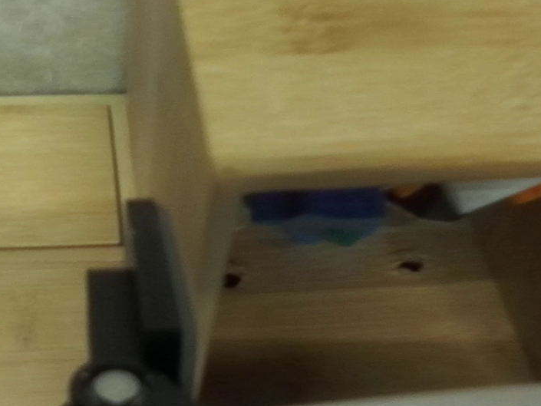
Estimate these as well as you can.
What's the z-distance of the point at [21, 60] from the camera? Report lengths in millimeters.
320 mm
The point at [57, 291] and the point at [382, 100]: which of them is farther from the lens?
the point at [57, 291]
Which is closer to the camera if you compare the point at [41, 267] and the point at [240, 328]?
the point at [41, 267]
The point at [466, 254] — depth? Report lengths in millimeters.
381 mm
